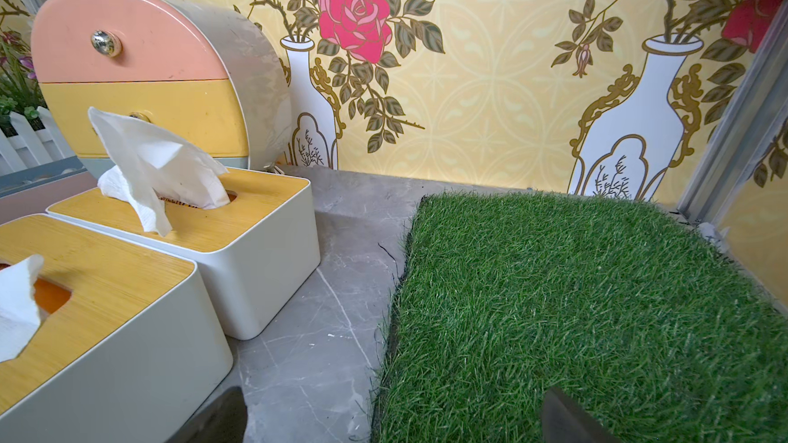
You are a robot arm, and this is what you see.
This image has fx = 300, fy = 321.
Along the approach axis, how far is the wooden lid at (117, 275) ahead of the jaws in centimetres?
Answer:
10.2
How much should the hand move in the plane normal to the approach direction to point right at the white tissue paper at (161, 166) in centimetres? Use signs: + is right and up.
Answer:
(-16.9, +2.9)
What's the horizontal offset of the wooden lid at (117, 275) from the tool tip in this view in centimetres? Count right as positive.
Answer:
-18.3
How far should the end effector advance along its axis to be level with the white tissue paper at (161, 166) in centimetres?
Answer:
15.3
